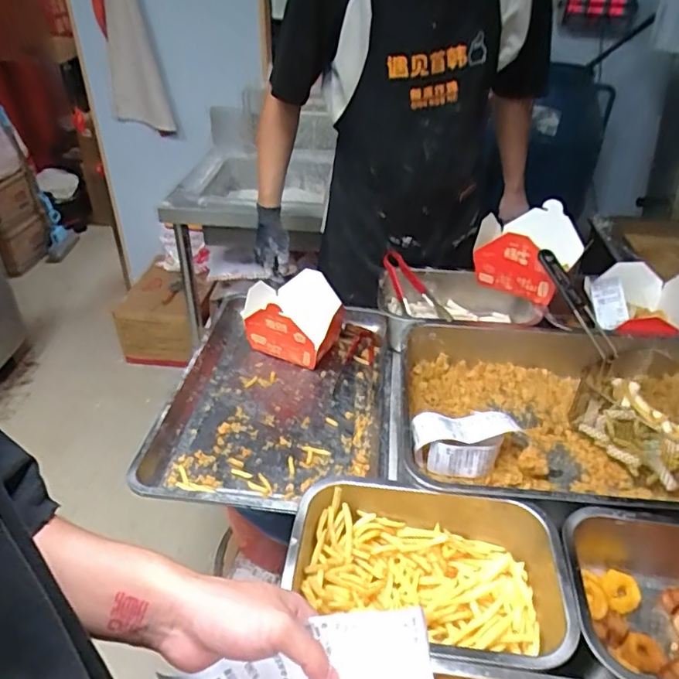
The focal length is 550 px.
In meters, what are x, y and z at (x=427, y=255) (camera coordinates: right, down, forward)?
(0.200, -0.191, 1.252)

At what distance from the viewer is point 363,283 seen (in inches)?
52.84

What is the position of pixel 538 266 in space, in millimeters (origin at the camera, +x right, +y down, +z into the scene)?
(367, -135, 1015)

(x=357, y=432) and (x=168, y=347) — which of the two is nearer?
(x=357, y=432)

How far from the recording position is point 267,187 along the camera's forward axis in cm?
126.0

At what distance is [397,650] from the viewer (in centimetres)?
38.0

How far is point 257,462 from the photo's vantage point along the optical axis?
94.7 cm

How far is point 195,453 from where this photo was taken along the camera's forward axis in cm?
94.8

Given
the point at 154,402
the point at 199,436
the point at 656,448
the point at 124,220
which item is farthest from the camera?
the point at 124,220

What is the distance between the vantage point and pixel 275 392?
1.10m

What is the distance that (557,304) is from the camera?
1.14 m

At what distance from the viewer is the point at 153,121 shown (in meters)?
2.45

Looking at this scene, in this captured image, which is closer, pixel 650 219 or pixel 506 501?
pixel 506 501

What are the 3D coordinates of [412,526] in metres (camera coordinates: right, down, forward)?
(0.099, 0.253, 0.746)

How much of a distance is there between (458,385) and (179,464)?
0.51m

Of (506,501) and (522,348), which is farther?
(522,348)

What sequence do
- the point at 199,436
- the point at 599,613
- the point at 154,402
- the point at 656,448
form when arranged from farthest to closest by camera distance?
the point at 154,402, the point at 199,436, the point at 656,448, the point at 599,613

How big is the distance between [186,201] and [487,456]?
1.56m

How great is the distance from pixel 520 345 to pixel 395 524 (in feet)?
1.46

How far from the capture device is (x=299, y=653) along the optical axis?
37.2 cm

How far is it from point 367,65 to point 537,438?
33.39 inches

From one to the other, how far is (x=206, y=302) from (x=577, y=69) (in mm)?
1541

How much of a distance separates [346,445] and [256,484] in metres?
0.18
